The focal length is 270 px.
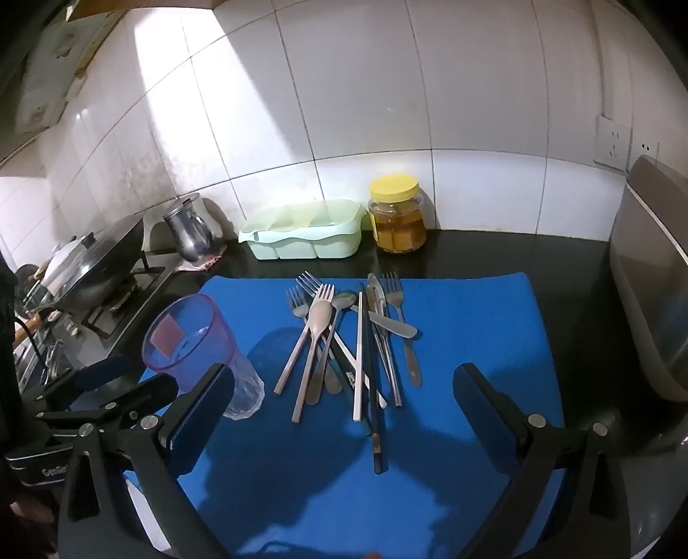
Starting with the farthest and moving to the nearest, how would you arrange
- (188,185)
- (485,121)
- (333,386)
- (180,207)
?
(188,185) → (180,207) → (485,121) → (333,386)

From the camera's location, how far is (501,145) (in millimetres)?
319

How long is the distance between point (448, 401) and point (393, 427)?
0.060 meters

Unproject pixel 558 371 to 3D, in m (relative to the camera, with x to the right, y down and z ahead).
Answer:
(0.238, 0.093, 0.212)

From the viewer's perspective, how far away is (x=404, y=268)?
1.299 ft

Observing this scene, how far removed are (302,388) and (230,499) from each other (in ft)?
0.504

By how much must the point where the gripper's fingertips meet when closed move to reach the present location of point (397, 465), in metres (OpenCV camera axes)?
(0.046, 0.122, 0.066)

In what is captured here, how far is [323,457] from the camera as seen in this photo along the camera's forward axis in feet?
0.702

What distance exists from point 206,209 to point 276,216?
0.238m

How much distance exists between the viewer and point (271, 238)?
17.25 inches

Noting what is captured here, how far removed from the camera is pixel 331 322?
339 mm

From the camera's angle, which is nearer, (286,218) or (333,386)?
(333,386)

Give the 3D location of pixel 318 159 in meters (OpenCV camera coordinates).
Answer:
(-0.047, -0.226, 0.424)

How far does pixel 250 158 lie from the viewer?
450mm

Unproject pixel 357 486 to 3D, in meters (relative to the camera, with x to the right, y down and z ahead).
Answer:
(0.011, 0.177, 0.186)

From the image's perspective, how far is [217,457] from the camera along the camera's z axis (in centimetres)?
22.3

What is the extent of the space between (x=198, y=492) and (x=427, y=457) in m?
0.245

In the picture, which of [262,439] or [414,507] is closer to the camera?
[414,507]

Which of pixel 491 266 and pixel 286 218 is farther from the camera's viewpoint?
pixel 286 218

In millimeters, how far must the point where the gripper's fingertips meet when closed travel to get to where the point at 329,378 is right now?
164

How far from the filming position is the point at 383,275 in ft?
1.277

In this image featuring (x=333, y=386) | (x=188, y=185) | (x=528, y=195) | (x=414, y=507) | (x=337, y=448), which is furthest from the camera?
(x=188, y=185)

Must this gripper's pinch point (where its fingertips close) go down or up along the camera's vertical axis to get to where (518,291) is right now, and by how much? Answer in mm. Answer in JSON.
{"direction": "up", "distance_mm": 32}

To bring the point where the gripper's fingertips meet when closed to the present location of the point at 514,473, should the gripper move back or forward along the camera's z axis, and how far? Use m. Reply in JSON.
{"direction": "back", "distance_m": 0.080}

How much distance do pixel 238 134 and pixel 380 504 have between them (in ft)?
1.934

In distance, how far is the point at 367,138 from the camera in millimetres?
379

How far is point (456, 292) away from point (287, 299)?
24.5 cm
